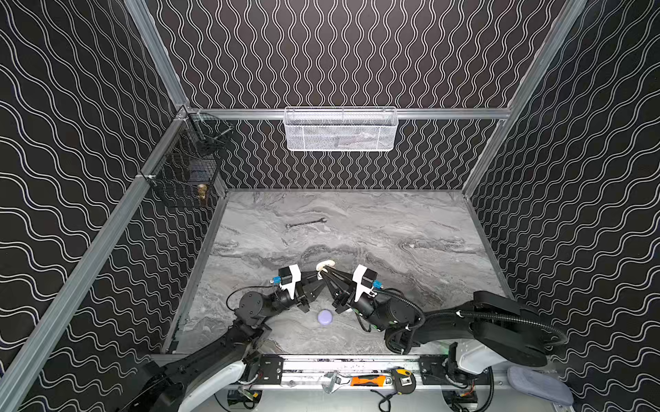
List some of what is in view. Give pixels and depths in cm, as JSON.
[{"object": "purple round charging case", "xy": [325, 317], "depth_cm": 84.5}, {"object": "adjustable wrench", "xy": [329, 381], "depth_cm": 73.7}, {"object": "orange utility knife", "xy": [381, 380], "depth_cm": 73.4}, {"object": "steel combination wrench", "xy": [321, 219], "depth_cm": 111.8}]
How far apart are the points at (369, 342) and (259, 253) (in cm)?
51.6
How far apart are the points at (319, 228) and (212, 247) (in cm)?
44.0
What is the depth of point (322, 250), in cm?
102.3
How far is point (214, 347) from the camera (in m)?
0.546
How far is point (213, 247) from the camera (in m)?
1.037
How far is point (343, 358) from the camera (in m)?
0.786
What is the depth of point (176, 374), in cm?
46.2
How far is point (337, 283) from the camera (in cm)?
61.4
